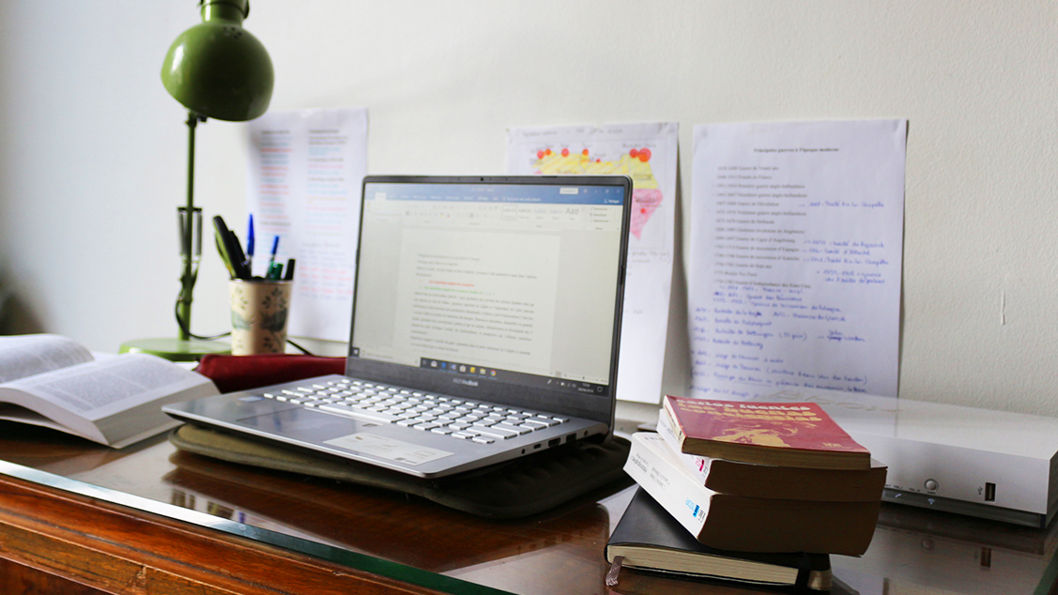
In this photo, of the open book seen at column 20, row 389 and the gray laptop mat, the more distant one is the open book.
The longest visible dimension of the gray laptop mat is 0.33m.
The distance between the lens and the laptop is 0.99m.
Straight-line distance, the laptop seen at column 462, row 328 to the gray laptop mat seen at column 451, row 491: 0.25m.
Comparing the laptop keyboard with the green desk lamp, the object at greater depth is the green desk lamp.
